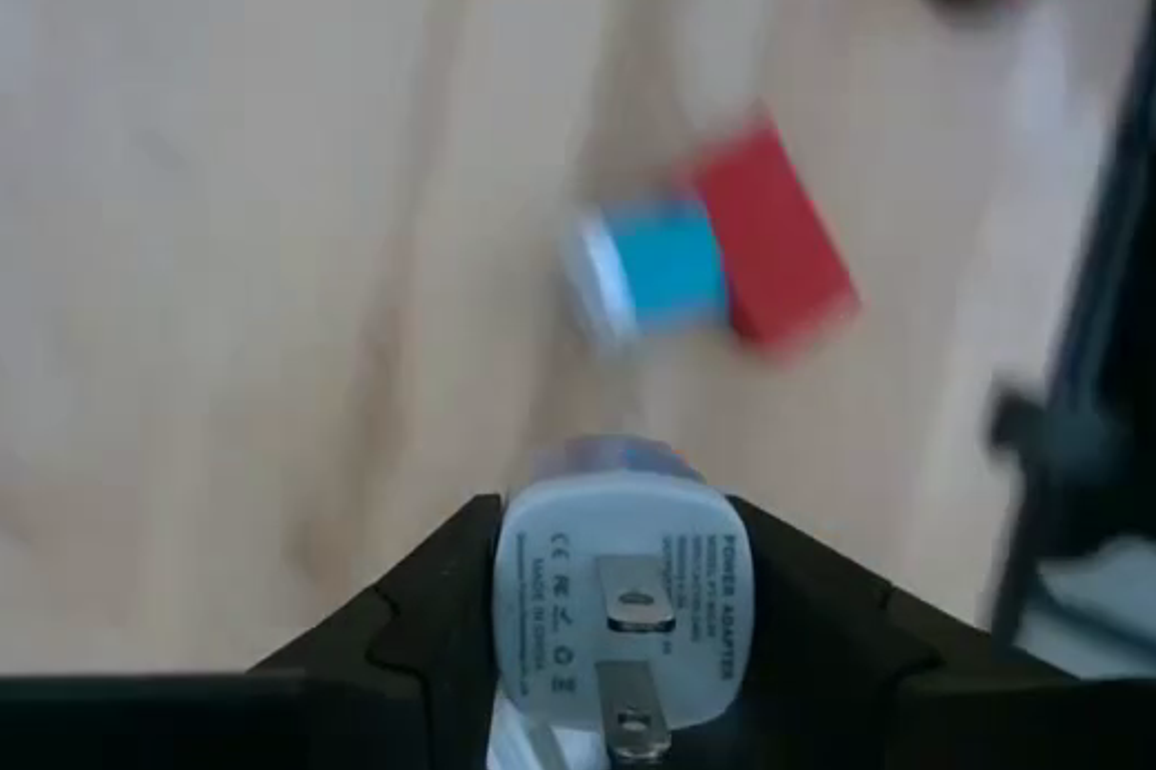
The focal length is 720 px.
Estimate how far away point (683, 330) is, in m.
0.213
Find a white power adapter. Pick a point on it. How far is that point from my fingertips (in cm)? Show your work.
Where the fingertips would meet: pixel (601, 521), depth ≈ 11.0 cm
White power adapter: pixel (625, 597), depth ≈ 7.5 cm
Forward = object depth − fingertip depth = 7.5 − 11.0 = -3.5 cm
Right of the fingertips ≈ -0.1 cm
Down from the fingertips ≈ 0.2 cm
Total distance = √(forward² + right² + down²) = √((-3.5)² + (-0.1)² + 0.2²) = 3.5 cm
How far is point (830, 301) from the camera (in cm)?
20.3
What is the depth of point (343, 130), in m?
0.184
